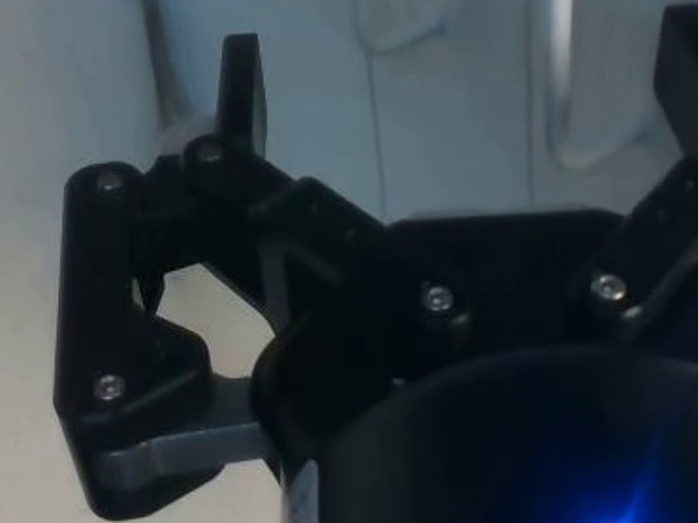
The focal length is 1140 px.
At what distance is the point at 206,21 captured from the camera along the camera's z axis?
46.2cm

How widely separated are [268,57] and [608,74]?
183 mm

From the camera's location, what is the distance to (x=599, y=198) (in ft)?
0.980

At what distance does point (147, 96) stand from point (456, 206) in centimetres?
21.0

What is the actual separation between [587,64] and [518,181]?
0.061m

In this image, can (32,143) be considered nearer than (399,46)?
No

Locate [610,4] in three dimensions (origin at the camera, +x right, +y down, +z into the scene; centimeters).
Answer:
(5.9, -5.8, 26.0)

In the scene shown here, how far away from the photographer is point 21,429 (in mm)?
586

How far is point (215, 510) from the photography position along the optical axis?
2.311ft

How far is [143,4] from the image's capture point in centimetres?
49.6

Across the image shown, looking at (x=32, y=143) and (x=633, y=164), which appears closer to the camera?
(x=633, y=164)

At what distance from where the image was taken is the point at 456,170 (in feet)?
1.166

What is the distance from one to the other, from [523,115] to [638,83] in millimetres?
50

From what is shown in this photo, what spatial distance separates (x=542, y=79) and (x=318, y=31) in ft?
0.364

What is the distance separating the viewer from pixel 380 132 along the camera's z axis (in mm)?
383

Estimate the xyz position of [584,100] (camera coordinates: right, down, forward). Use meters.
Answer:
(0.058, -0.039, 0.281)

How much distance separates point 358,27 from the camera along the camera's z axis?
1.049 feet

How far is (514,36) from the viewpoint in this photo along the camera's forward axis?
0.974ft

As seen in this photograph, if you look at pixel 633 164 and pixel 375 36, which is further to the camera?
pixel 375 36

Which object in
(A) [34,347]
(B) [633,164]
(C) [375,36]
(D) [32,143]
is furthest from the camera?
(A) [34,347]

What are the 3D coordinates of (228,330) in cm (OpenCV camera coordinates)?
(-6.7, 3.8, 63.2)

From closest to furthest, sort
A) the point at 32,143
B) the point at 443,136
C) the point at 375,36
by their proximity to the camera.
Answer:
the point at 375,36
the point at 443,136
the point at 32,143

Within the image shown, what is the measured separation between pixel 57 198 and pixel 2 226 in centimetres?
2.8
